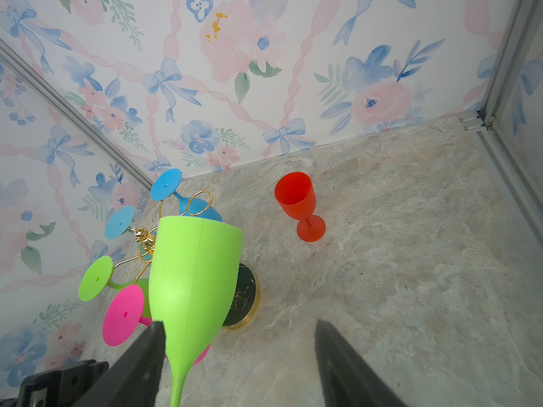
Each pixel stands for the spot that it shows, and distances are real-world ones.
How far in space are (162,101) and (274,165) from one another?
0.423m

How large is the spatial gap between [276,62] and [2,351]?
3.356 ft

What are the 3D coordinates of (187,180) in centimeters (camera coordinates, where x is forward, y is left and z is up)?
(94.9, 36.9, 9.3)

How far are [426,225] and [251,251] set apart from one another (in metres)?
0.412

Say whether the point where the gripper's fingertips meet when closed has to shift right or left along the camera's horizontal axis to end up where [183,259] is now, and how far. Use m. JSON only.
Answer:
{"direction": "left", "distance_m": 0.059}

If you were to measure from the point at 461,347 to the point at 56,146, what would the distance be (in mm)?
1148

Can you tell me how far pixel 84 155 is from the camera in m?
0.776

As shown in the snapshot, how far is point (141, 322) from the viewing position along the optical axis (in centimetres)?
28.9

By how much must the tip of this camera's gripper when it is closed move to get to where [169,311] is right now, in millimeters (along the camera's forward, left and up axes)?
(72, 67, -26)

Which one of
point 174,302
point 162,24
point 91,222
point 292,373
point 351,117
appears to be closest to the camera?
point 174,302

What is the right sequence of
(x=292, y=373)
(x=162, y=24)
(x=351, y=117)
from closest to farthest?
1. (x=292, y=373)
2. (x=162, y=24)
3. (x=351, y=117)

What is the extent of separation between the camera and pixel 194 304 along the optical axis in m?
0.171

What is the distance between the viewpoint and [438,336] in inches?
16.97

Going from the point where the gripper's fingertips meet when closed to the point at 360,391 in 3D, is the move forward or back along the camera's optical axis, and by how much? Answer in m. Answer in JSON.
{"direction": "back", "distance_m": 0.030}

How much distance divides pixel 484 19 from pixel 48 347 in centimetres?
134.4

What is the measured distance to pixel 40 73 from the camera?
0.640m

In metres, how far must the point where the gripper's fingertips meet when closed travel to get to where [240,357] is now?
0.499

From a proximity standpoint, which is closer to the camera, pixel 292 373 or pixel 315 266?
pixel 292 373

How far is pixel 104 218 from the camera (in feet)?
2.711

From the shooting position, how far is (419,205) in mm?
564

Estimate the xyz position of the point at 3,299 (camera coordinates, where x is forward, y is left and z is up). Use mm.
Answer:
(526, 728, -245)

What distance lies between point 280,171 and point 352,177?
0.228m

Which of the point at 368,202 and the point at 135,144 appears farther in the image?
the point at 135,144

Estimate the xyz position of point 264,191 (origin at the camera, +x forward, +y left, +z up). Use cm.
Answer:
(75.2, 2.9, 3.7)

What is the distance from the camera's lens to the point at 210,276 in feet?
0.590

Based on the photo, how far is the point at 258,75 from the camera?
24.90 inches

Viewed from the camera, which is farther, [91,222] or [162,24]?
[91,222]
